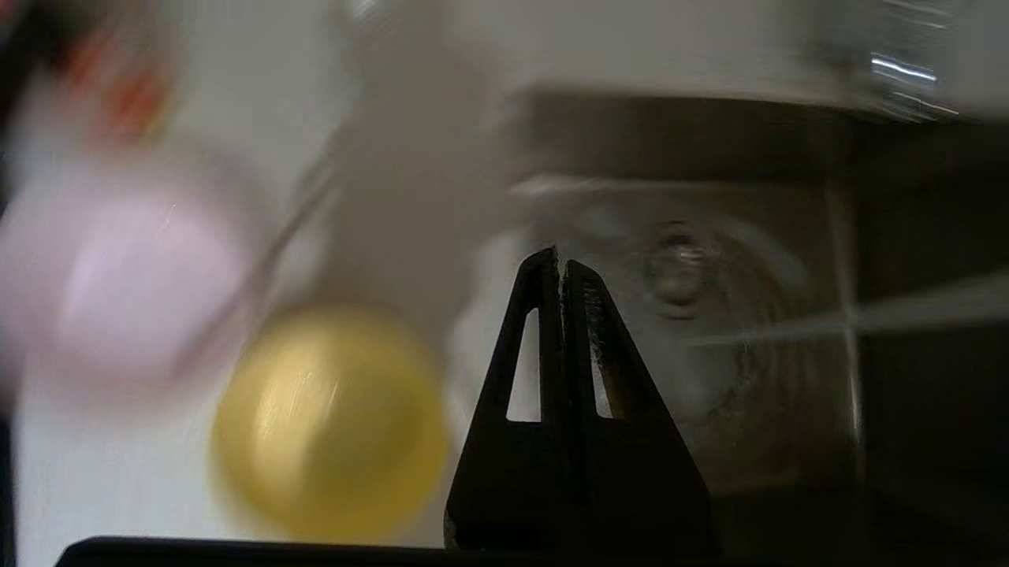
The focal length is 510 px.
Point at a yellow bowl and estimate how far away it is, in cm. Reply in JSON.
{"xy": [331, 435], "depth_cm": 31.7}
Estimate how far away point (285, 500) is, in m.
0.301
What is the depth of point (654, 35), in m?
0.399
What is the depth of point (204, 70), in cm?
31.7
